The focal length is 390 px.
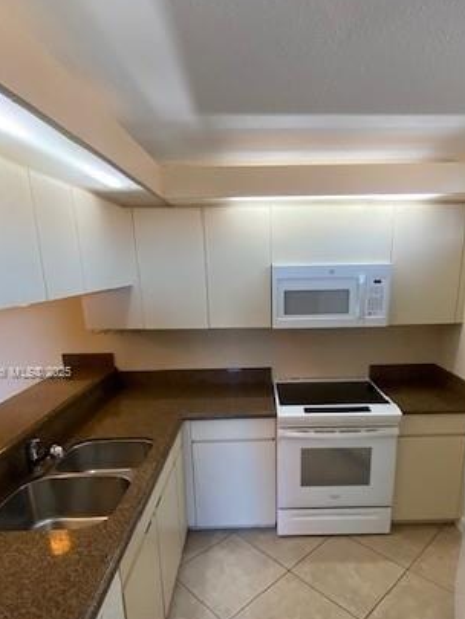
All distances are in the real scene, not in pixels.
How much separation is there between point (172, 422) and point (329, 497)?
1.05 m

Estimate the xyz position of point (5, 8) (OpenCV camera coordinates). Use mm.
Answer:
(-558, -728, 1156)

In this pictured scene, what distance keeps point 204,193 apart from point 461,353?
1.81 meters

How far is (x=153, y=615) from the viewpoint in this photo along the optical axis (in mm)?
1397

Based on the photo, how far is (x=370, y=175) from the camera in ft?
6.66

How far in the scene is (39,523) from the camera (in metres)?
1.55

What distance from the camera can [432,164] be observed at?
6.59 ft

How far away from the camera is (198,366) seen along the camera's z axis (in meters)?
2.70

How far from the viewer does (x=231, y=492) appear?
2.24 meters

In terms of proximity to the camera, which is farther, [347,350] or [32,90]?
[347,350]

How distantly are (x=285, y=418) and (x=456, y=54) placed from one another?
166 centimetres

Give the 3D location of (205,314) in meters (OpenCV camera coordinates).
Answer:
(-0.15, 0.05, 2.37)

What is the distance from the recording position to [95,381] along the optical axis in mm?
2403

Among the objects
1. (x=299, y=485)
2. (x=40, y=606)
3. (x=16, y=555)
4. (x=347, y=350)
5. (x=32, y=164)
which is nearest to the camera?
(x=40, y=606)

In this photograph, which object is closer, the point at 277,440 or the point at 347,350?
the point at 277,440

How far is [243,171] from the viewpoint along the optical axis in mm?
2087

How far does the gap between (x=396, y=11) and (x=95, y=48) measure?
84 centimetres

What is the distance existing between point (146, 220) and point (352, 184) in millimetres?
1144

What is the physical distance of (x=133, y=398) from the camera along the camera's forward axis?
2.49 metres

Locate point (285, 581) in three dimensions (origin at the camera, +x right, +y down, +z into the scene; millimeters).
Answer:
(282, 1475, 1844)

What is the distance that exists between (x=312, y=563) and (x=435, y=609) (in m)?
0.65

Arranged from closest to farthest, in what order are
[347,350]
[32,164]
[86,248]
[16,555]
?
[16,555] < [32,164] < [86,248] < [347,350]

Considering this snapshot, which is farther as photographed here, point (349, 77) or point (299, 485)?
point (299, 485)
